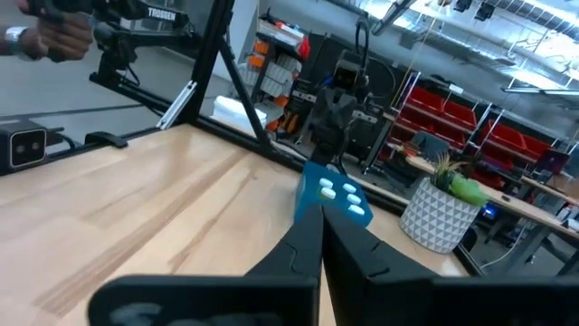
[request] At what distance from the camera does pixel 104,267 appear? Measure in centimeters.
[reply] 27.5 centimeters
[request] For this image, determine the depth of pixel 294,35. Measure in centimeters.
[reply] 278.7 centimeters
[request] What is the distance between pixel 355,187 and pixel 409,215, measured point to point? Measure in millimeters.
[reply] 159 millimeters
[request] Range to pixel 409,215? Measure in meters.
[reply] 0.664 meters
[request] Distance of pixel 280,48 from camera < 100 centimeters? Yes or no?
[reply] No
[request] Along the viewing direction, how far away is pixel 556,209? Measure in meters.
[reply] 3.389 meters
